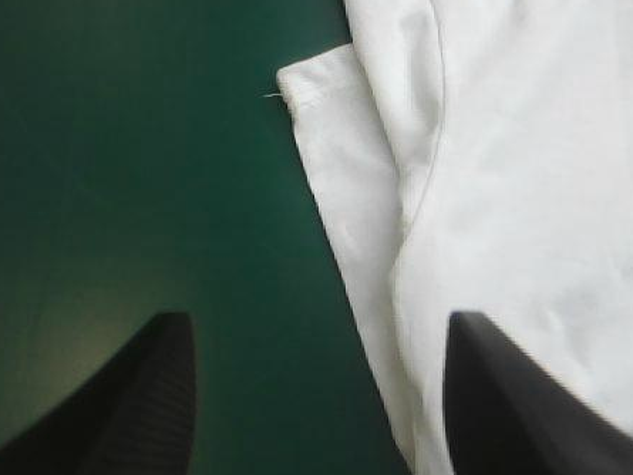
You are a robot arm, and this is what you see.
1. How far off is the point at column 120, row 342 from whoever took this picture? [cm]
~34.6 centimetres.
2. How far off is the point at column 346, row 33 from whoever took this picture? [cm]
~35.3 centimetres.
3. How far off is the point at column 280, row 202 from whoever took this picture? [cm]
~34.7 centimetres.
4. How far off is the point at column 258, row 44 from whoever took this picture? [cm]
~35.8 centimetres.
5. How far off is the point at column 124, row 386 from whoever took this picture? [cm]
~9.2 centimetres.
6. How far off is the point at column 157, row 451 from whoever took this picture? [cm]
~10.0 centimetres.
